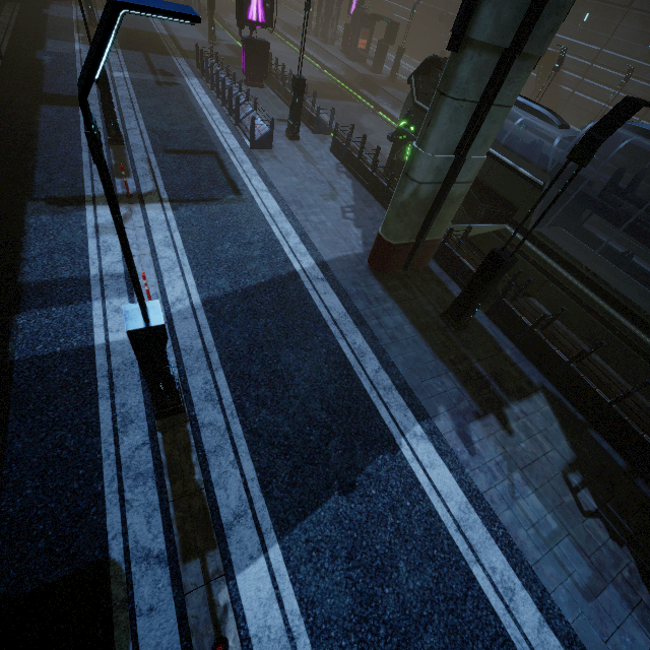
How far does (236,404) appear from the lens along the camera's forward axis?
21.2 ft

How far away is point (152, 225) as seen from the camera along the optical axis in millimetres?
9500

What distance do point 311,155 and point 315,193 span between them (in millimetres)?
3510

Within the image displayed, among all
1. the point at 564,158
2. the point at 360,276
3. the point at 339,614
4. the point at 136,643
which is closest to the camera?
the point at 136,643

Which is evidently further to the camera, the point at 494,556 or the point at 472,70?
the point at 472,70

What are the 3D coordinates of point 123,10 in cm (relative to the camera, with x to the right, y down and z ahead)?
(-138, -215, 223)

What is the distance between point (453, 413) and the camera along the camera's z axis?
7.39 meters

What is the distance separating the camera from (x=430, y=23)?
38.2m

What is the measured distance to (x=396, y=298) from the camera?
964 cm

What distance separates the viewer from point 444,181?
8.34 metres

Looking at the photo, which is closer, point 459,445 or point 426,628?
point 426,628

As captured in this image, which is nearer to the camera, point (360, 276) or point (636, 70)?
point (360, 276)

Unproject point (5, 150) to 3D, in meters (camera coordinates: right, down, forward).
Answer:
(-10.17, -5.54, 10.34)

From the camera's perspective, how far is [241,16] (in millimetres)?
17422

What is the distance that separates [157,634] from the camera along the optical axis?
13.8 ft

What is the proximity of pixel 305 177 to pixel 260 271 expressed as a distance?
646cm

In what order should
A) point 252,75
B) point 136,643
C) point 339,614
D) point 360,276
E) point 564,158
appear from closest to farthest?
1. point 136,643
2. point 339,614
3. point 360,276
4. point 564,158
5. point 252,75

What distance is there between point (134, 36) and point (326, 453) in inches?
1170

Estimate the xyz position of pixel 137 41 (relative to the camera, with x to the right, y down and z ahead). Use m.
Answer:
(-12.21, -18.49, 21.17)

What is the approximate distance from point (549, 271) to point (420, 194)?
15.2ft

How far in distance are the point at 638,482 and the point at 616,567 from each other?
226 cm

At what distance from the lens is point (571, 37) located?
2730cm

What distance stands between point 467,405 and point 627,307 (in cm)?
477
